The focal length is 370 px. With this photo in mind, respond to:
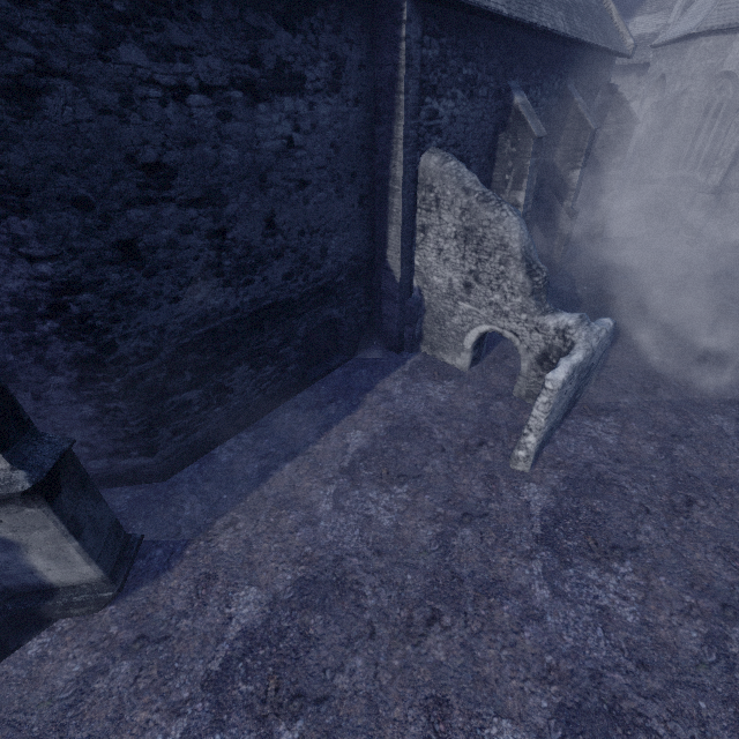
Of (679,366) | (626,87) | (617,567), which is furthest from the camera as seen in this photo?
(626,87)

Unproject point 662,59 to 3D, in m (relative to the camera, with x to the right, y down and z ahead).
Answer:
(13.18, -13.96, 16.64)

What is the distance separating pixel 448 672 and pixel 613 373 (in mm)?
7677

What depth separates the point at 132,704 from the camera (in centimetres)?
410

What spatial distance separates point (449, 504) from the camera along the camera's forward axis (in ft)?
20.0

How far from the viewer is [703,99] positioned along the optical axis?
15.6 meters

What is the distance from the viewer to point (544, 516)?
19.3 ft

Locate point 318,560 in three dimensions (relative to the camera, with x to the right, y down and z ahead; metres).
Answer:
(-0.75, 2.78, 5.38)

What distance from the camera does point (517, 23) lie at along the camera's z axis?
794cm

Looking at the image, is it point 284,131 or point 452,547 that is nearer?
point 452,547

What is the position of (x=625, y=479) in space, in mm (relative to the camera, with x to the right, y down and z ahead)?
(4440, 1914, 6414)

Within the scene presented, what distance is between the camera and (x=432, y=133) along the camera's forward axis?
25.4ft

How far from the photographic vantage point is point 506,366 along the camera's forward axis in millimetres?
9336

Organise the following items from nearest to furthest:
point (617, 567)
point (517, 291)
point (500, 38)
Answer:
point (617, 567) < point (517, 291) < point (500, 38)

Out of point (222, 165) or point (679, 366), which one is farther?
point (679, 366)

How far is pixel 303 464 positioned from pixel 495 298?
5.14m

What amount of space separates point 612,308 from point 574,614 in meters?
10.2

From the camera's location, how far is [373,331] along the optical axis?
33.2 ft

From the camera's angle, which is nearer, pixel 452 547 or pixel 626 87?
pixel 452 547

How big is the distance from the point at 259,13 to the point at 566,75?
10807 mm

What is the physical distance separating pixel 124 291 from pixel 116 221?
35.7 inches

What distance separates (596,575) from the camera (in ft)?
16.8

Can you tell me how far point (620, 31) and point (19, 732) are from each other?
22.8 m
